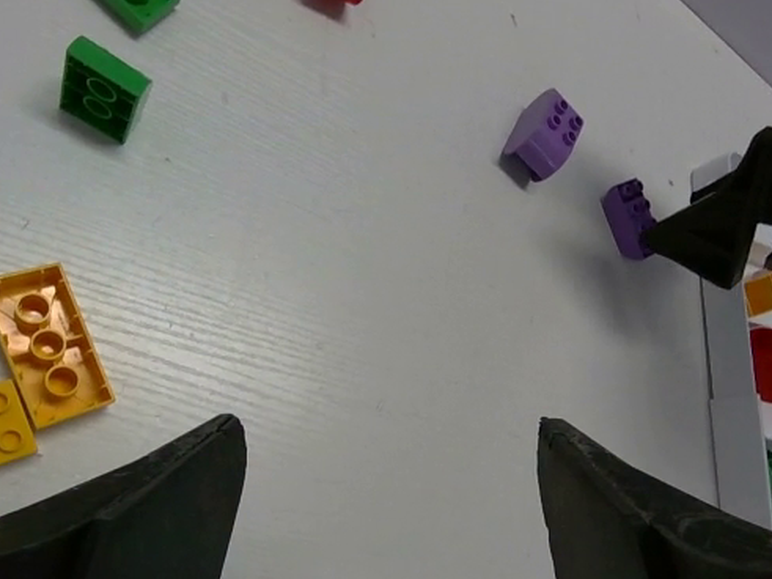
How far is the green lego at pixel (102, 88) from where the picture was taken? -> roughly 11 inches
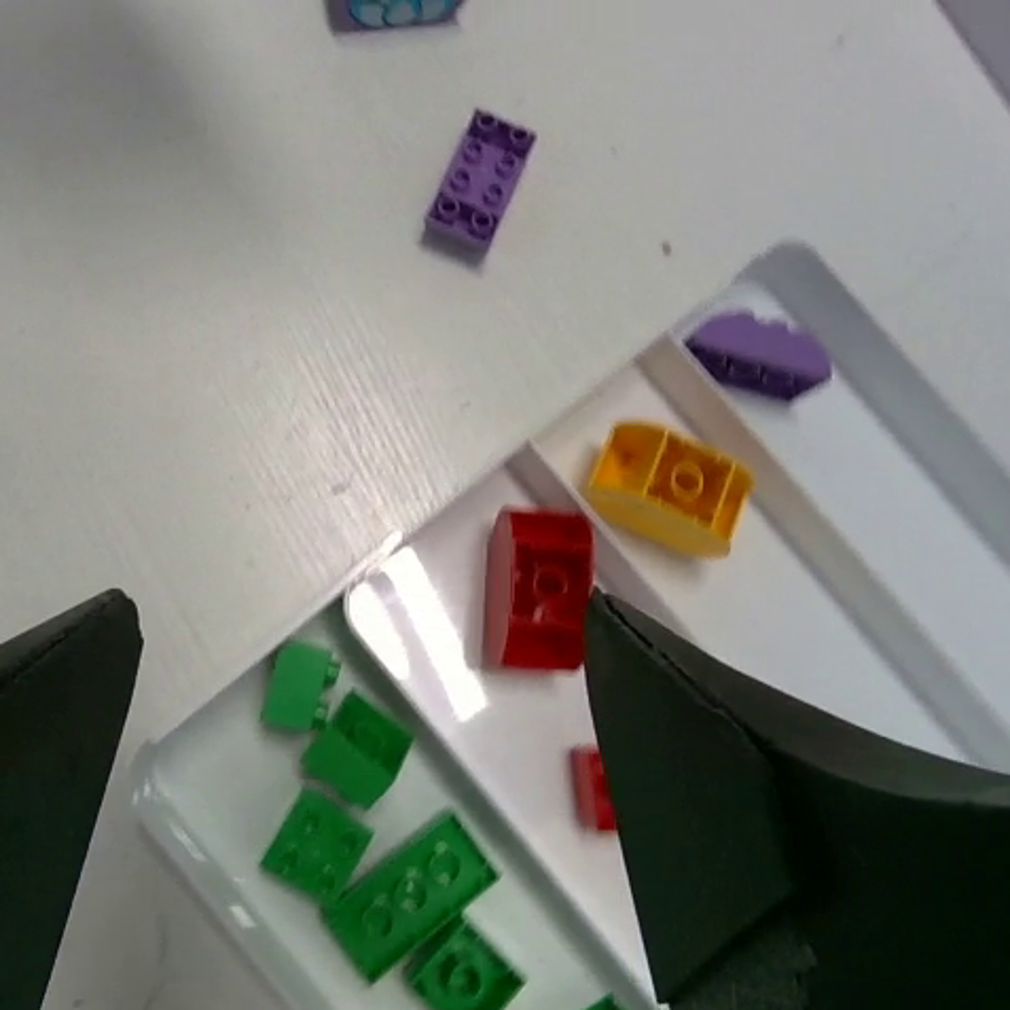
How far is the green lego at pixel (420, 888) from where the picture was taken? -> roughly 12 inches
